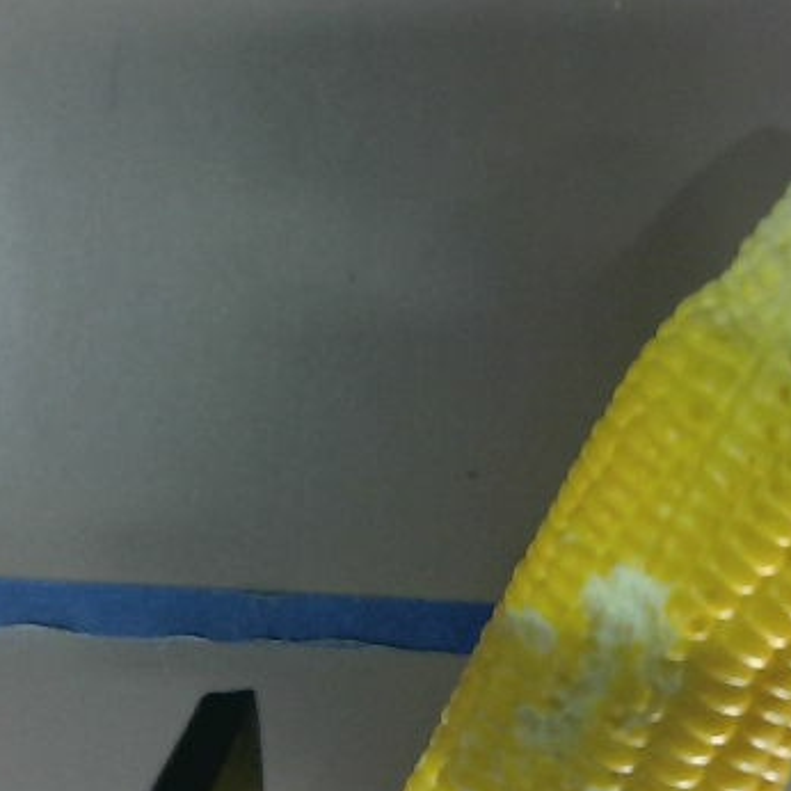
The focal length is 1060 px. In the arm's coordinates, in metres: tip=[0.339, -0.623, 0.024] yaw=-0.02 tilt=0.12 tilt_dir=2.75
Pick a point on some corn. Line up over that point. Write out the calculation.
Corn: at (620, 730)
Going straight down, the gripper lands at: (575, 708)
Error right in the picture ≈ 0.007 m
Error up in the picture ≈ 0.005 m (as if seen from straight overhead; perspective puts the point's pixel below the landing spot)
Picture right, in the arm's axes = (cos(yaw), sin(yaw)) = (cos(-0.02), sin(-0.02)) = (1.000, -0.020)
Picture up, in the arm's axes = (-sin(yaw), cos(yaw)) = (0.020, 1.000)
Move = error right * picture right + error up * picture up = 0.007 * (1.000, -0.020) + 0.005 * (0.020, 1.000) = (0.007, 0.005) m
Target = tip + move = (0.339, -0.623) + (0.007, 0.005) = (0.346, -0.618) m
Length of the move = sqrt(0.007^2 + 0.005^2) = 0.009 m
Already lined up (within 0.02 m)? 0.009 < 0.02, so yes
